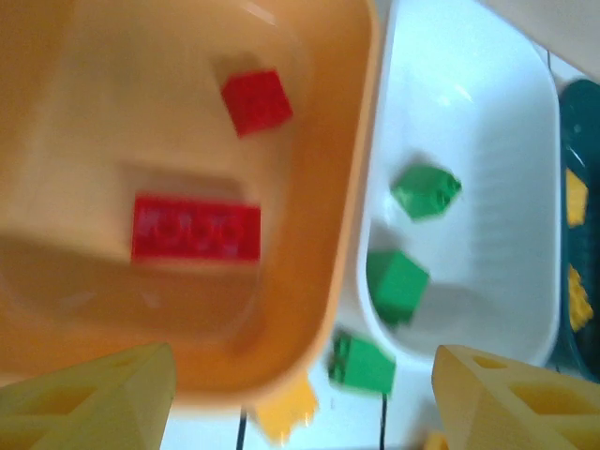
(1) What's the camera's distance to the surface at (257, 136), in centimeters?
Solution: 23.3
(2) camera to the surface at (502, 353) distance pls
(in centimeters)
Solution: 23.9
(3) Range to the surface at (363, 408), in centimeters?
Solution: 24.3
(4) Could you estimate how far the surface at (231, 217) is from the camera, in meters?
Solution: 0.194
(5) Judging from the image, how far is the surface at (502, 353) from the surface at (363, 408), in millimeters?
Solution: 97
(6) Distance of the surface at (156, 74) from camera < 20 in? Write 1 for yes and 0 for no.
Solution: 1
